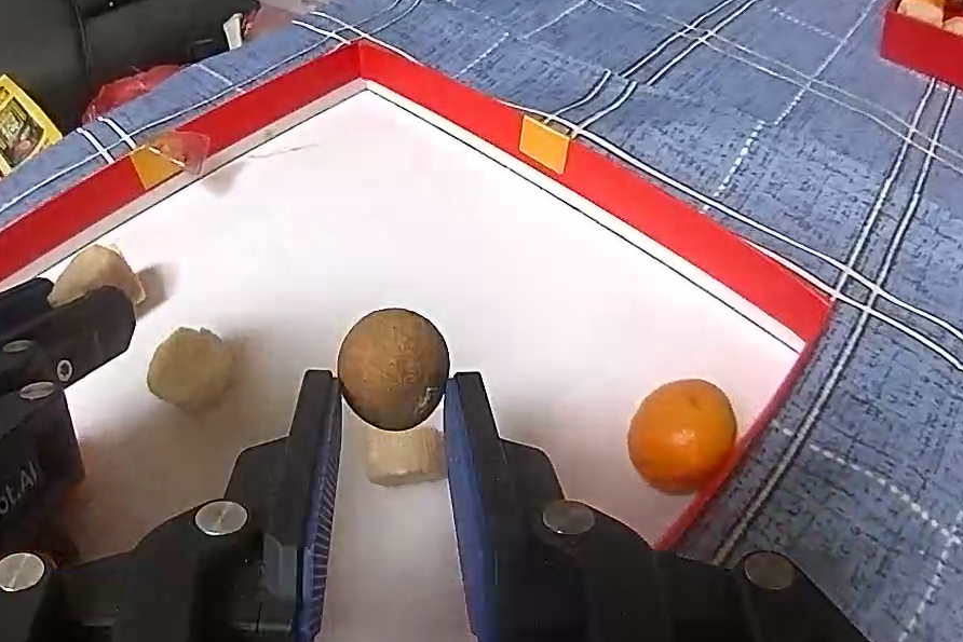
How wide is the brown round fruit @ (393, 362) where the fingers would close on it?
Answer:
Somewhere near 2.0 centimetres.
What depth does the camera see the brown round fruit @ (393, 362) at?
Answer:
The brown round fruit @ (393, 362) sits about 11.5 centimetres away.
